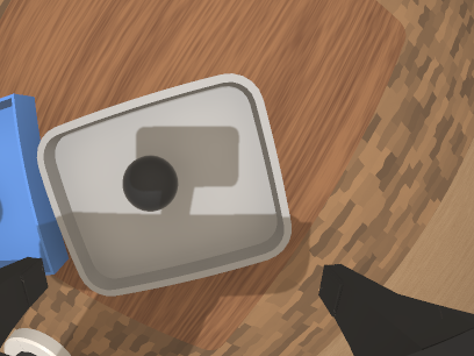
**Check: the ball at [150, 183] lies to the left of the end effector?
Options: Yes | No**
Yes

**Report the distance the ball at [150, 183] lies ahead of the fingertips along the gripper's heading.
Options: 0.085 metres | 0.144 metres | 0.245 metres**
0.085 metres

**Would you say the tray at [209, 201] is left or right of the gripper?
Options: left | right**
right

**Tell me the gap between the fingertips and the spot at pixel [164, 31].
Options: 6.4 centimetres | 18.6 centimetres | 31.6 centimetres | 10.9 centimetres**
18.6 centimetres

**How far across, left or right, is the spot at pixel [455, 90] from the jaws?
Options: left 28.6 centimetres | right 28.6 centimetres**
right 28.6 centimetres

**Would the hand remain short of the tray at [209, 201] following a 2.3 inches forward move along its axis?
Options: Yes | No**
Yes

